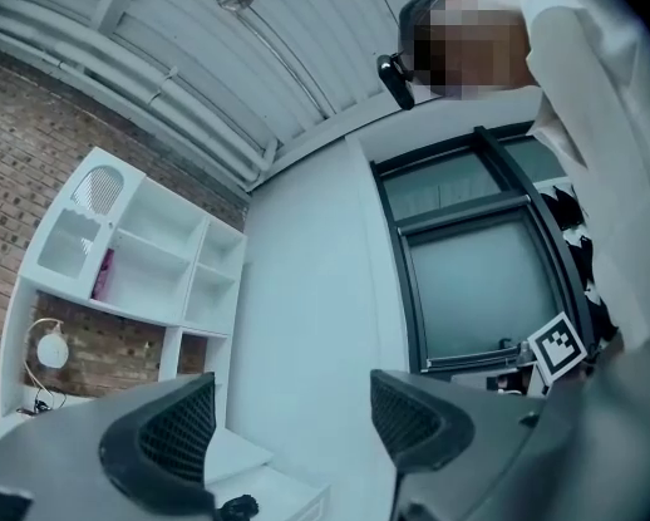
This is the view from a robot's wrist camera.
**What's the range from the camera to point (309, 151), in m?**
1.571 m.

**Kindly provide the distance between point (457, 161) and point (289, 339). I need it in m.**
1.839 m.

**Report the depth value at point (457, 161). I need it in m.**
1.357 m.

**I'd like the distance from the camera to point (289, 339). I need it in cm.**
96.5 cm.

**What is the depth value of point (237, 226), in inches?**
64.5 in.

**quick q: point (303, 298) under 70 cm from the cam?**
No.

